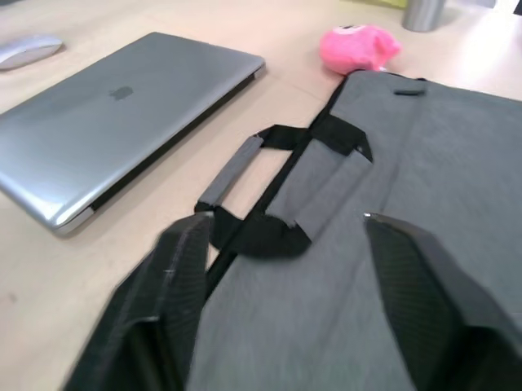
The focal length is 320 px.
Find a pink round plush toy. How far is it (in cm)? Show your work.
Position in the image: (359, 48)
Edge pixels: (319, 52), (401, 46)
Apparent size = √((401 − 319)² + (52 − 46)²) = 82 px
Real size ≈ 10.3 cm
Distance = focal length × real size / apparent size = 320 × 10.3 / 82 = 40.2 cm
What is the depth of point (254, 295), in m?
0.205
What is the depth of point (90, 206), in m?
0.273
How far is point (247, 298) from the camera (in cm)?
20.4
